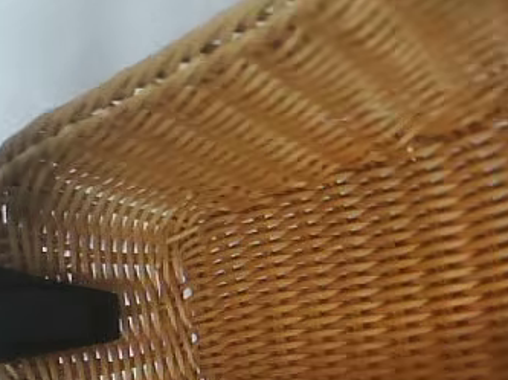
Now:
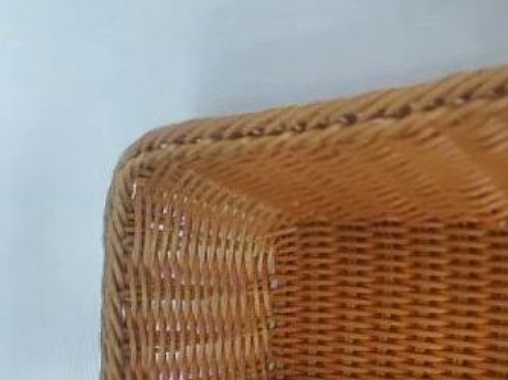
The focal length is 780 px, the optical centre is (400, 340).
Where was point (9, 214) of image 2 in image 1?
out of view
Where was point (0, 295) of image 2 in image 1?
out of view
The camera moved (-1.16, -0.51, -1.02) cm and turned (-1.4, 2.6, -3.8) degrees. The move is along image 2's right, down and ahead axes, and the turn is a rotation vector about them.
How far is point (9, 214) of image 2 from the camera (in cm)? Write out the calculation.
Match in image 1: out of view, so can't triangulate
Estimated depth ≈ 55.5 cm
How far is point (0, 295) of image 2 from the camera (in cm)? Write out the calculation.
Match in image 1: out of view, so can't triangulate
Estimated depth ≈ 56.0 cm
